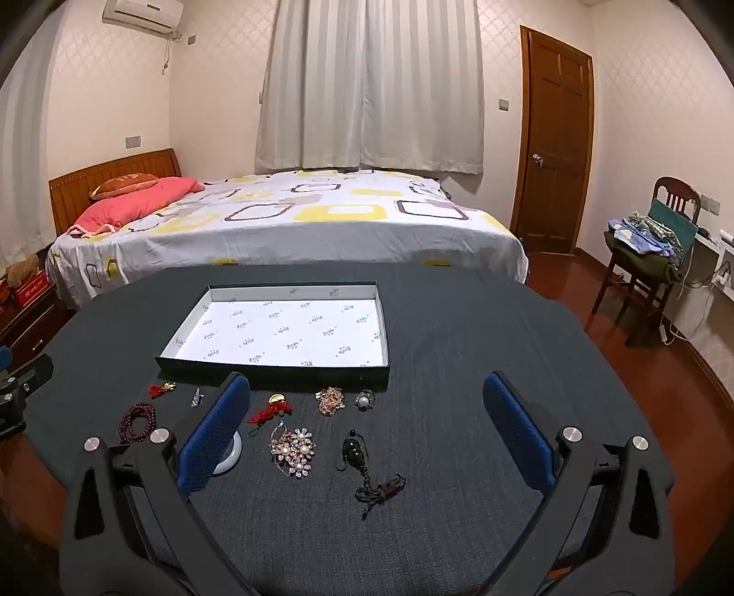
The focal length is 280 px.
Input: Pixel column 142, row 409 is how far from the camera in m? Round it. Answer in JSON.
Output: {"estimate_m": 0.3}
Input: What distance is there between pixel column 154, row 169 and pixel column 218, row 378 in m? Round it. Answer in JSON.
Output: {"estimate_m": 2.2}
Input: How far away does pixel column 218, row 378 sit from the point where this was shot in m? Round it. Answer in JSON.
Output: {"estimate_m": 0.3}
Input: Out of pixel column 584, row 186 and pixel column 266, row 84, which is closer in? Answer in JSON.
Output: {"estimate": "pixel column 266, row 84"}
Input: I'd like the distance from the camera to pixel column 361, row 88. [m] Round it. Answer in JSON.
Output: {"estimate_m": 1.6}
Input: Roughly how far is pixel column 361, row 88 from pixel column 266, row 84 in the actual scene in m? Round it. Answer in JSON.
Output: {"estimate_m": 0.7}
